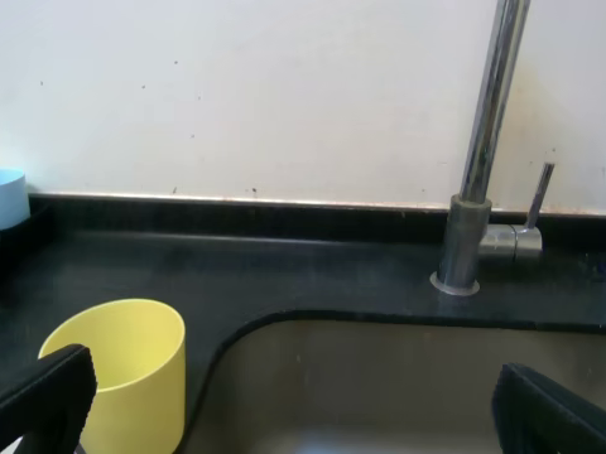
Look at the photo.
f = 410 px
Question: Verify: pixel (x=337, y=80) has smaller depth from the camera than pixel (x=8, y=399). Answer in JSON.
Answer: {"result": false}

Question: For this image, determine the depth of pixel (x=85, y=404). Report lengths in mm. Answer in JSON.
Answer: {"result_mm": 94}

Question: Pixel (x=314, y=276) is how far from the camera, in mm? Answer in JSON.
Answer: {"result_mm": 442}

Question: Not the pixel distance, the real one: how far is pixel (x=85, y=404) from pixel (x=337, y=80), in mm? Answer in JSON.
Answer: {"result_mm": 419}

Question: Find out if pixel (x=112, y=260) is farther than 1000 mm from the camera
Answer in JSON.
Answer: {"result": false}

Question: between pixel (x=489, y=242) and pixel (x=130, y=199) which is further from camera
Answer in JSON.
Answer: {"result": "pixel (x=130, y=199)"}

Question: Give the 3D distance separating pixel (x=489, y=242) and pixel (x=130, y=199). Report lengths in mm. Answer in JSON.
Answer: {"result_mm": 413}

